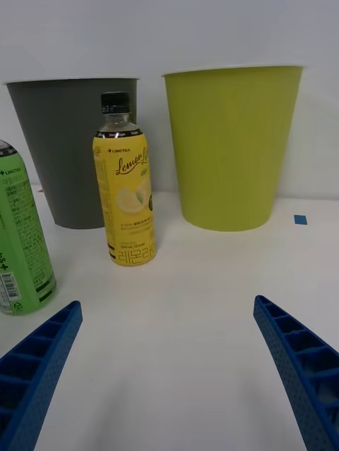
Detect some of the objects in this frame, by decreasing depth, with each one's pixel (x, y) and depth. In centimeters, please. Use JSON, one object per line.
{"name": "blue square sticker", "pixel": [299, 219], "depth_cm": 47.2}
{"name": "dark gray bin", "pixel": [59, 120], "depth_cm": 38.0}
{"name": "yellow-green bin", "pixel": [230, 126], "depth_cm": 36.4}
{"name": "yellow bottle", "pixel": [121, 157], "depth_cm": 29.9}
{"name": "green bottle", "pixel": [27, 282], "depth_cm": 27.6}

